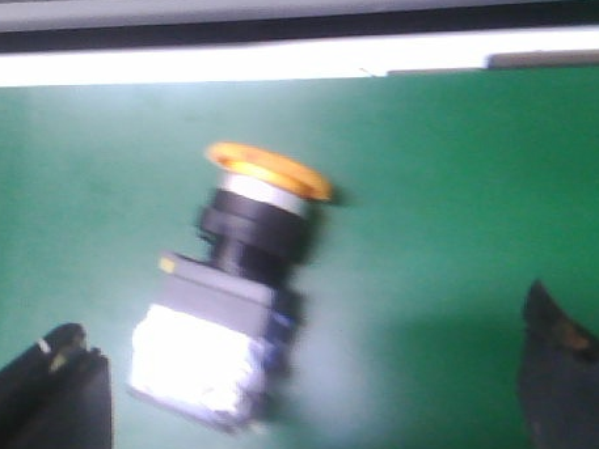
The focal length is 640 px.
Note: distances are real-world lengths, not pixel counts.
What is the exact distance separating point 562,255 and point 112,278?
0.470 feet

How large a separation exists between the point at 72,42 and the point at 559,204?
0.714ft

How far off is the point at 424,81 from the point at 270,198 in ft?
0.232

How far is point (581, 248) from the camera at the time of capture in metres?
0.197

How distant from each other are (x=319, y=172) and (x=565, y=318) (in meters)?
0.116

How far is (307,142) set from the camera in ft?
0.711

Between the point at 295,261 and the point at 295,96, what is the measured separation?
0.189ft

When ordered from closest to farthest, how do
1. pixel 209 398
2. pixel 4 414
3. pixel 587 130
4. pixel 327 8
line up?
pixel 4 414
pixel 209 398
pixel 587 130
pixel 327 8

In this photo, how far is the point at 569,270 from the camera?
0.196 m

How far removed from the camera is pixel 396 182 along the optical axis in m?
0.210

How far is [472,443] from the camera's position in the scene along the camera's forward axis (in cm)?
18.9

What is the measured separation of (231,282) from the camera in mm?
181

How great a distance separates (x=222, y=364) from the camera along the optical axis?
0.580 ft

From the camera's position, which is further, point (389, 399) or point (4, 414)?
point (389, 399)

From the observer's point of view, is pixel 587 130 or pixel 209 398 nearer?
pixel 209 398

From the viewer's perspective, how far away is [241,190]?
188mm

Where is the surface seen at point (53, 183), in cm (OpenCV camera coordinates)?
(-8.7, -1.4, 22.7)

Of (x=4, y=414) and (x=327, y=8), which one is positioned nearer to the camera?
(x=4, y=414)

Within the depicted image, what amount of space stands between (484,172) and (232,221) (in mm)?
83

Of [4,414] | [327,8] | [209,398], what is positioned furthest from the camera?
[327,8]

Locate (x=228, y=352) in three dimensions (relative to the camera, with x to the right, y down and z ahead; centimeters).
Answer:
(-1.9, 3.5, 17.7)

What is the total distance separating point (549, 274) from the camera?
197 mm

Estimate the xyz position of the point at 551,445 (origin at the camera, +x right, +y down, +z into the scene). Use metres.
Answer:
(0.040, 0.035, 0.106)
